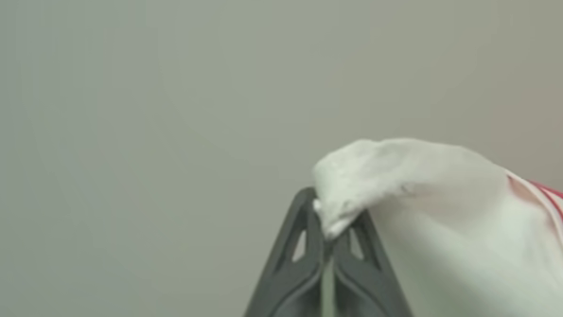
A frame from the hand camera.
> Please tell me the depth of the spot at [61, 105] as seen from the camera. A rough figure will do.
Looks like 35 cm.
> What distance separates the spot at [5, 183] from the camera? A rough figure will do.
Somewhere near 35 cm.
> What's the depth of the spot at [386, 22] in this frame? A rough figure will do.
Close to 36 cm.
